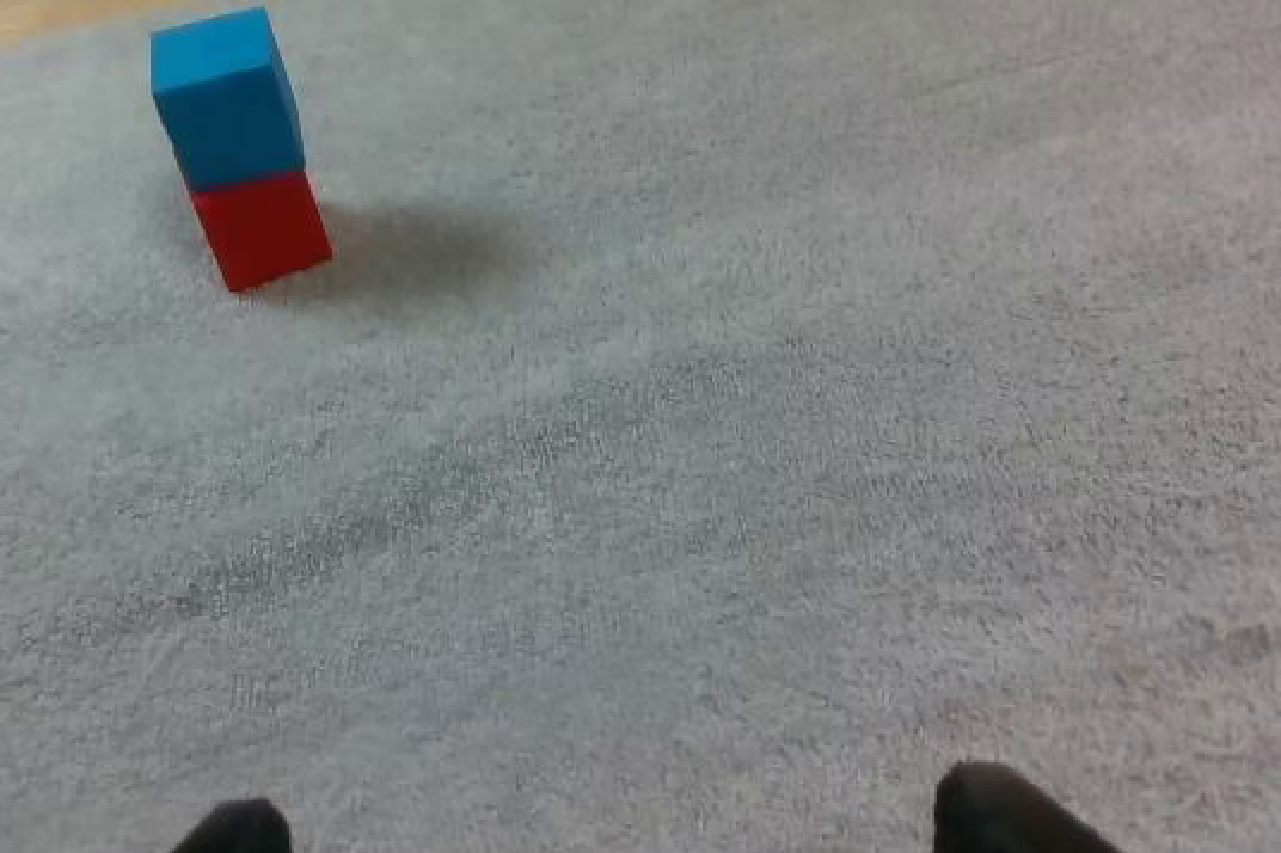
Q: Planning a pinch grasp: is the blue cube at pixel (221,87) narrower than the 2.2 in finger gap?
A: Yes
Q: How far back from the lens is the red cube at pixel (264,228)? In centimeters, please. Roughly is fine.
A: Somewhere near 50 cm.
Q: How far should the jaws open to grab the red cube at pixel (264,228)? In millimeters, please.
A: Roughly 38 mm.
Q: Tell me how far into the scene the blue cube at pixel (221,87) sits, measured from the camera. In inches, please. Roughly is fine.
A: I'd say 18 in.
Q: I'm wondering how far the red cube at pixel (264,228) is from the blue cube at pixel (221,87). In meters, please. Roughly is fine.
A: About 0.05 m apart.
